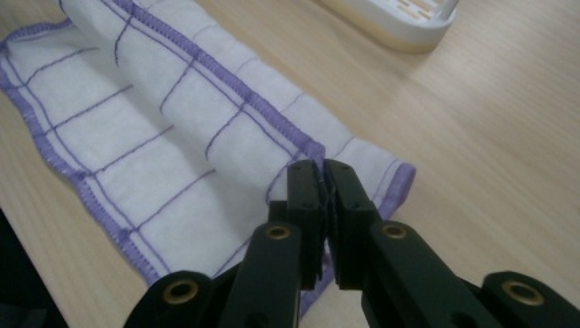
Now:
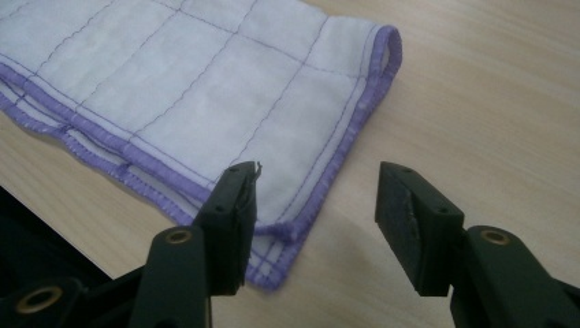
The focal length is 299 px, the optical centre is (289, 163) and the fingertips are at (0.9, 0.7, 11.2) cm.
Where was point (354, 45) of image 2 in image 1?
[376, 167]
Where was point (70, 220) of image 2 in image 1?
[58, 271]
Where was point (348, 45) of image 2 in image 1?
[369, 165]
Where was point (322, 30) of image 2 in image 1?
[346, 146]
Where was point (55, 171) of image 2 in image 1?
[60, 214]
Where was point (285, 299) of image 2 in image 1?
out of view
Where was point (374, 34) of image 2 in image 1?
[396, 166]
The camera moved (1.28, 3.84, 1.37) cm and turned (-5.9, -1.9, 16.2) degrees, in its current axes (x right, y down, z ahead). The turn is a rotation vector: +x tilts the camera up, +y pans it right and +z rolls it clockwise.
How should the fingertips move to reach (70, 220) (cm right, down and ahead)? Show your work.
Same point in image 1: (58, 271)
Lens distortion: small
Corrected for the turn = (58, 271) rotated by (5.9, 1.9, -16.2) degrees = (114, 290)
Shift in y = 290 − 220 = 70 px
Pixels from centre = 290 − 163 = 127 px
Depth = (focal length × move down − pixels from centre × move ahead) ÷ shift = (299 × 3.84 − 127 × 1.37) ÷ 70 = (1148.16 − 173.99) ÷ 70 = 974.17 ÷ 70 = 13.9 cm
Right of the camera = (x − centre x) × depth ÷ focal length = (70 − 289) × 13.9 ÷ 299 = -10.2 cm
Down from the camera = (y − centre y) × depth ÷ focal length = (220 − 163) × 13.9 ÷ 299 = 2.6 cm
Offset = (right, down, depth) − fingertips = (-10.2, 2.6, 13.9) − (0.9, 0.7, 11.2) = (-11.1, 1.9, 2.7) cm
Would closing now pinch that exact spot? no
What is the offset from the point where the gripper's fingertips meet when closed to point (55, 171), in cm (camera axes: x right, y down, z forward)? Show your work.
Same point in image 1: (60, 214)
Lens distortion: small
Corrected for the turn = (60, 214) rotated by (5.9, 1.9, -16.2) degrees = (98, 240)
Shift in y = 240 − 171 = 69 px
Pixels from centre = 240 − 163 = 77 px
Depth = (focal length × move down − pixels from centre × move ahead) ÷ shift = (299 × 3.84 − 77 × 1.37) ÷ 69 = (1148.16 − 105.49) ÷ 69 = 1042.67 ÷ 69 = 15.1 cm
Right of the camera ≈ -12.0 cm
Down from the camera ≈ 0.4 cm
Offset = (right, down, depth) − fingertips = (-12.0, 0.4, 15.1) − (0.9, 0.7, 11.2) = (-12.9, -0.3, 3.9) cm
Would closing now pinch that exact spot? no
